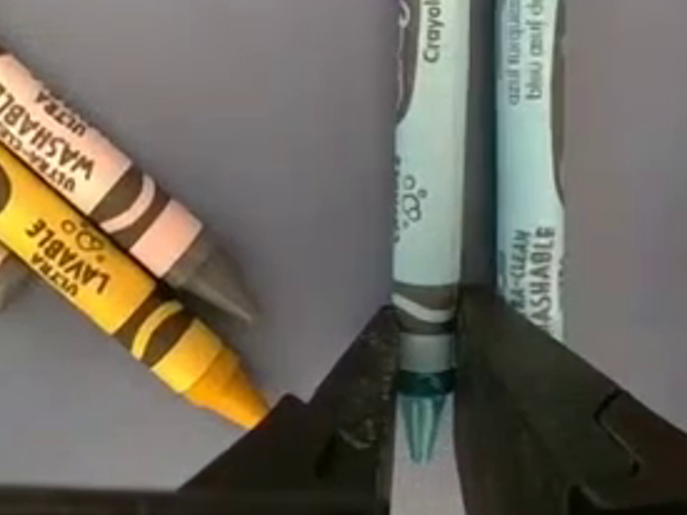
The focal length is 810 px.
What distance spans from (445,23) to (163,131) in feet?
0.120

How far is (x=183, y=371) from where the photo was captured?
9.9 cm

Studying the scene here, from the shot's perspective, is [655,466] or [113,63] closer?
[655,466]

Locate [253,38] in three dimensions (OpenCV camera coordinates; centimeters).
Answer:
(-1.1, -2.7, 9.8)

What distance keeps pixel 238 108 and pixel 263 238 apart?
1.7 cm

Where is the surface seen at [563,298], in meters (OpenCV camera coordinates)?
(0.030, 0.005, 0.111)

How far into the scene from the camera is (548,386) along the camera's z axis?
7.7 centimetres

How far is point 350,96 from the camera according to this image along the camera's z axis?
0.332 feet

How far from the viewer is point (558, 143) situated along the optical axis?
100mm

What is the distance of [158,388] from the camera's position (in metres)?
0.106

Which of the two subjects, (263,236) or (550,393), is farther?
(263,236)

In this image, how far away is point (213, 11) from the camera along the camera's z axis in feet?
0.317

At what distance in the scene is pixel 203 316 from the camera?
0.105m

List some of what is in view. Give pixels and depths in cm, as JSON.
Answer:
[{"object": "light teal crayon", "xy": [428, 56], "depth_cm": 9.4}, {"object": "darker teal crayon", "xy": [525, 81], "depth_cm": 9.7}]

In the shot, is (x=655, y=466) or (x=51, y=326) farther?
(x=51, y=326)

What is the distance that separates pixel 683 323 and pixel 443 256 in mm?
39

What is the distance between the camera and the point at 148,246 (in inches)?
3.77

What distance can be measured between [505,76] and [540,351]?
3.4 cm
